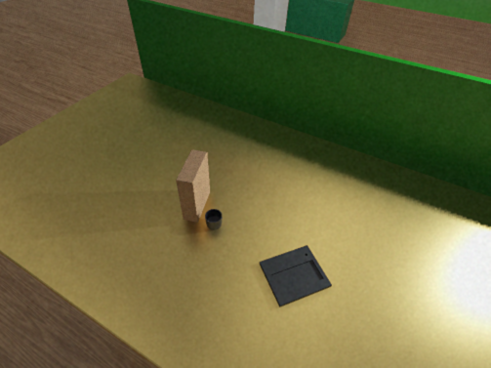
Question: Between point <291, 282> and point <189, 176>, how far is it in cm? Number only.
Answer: 28.1

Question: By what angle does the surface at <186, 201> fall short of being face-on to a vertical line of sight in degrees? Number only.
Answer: 90

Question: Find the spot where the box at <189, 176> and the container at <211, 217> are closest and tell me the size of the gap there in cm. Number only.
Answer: 1.7

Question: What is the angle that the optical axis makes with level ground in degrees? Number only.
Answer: 47

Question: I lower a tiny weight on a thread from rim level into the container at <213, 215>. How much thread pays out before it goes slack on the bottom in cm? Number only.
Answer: 2.3

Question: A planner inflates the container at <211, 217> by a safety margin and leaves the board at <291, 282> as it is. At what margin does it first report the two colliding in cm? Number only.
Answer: 11.6

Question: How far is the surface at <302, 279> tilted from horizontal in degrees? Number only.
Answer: 1

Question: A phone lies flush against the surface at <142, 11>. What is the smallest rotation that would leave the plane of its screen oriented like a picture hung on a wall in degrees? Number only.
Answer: 0

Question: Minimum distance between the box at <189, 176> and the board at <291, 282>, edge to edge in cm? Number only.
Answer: 16.3

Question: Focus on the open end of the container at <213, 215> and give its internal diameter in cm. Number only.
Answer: 3.5

